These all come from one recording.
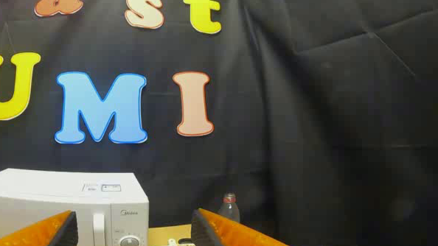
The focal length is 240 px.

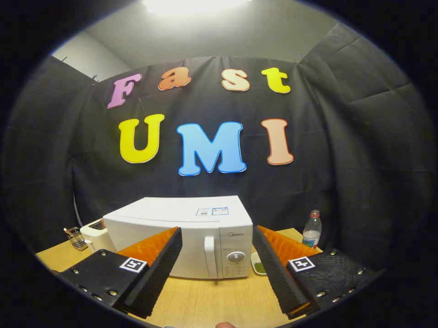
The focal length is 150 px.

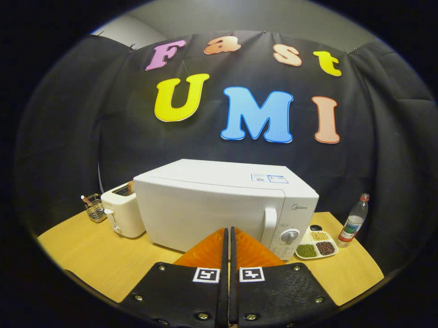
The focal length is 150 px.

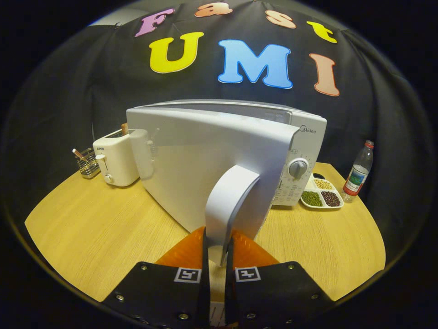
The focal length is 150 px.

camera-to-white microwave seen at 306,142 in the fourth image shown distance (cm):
21.4
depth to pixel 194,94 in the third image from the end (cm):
78.6
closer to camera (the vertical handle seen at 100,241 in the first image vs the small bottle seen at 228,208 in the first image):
vertical handle
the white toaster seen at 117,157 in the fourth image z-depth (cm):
34.4
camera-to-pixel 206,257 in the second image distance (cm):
25.5
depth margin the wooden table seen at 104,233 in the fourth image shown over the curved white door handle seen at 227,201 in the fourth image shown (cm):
13.0
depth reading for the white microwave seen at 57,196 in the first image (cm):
34.8
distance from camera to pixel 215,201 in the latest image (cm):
9.3
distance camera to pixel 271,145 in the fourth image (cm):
8.3
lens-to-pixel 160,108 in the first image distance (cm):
89.1
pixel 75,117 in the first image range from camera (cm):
74.6
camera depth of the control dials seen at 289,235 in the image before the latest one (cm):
23.6
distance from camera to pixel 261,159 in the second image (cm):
74.7
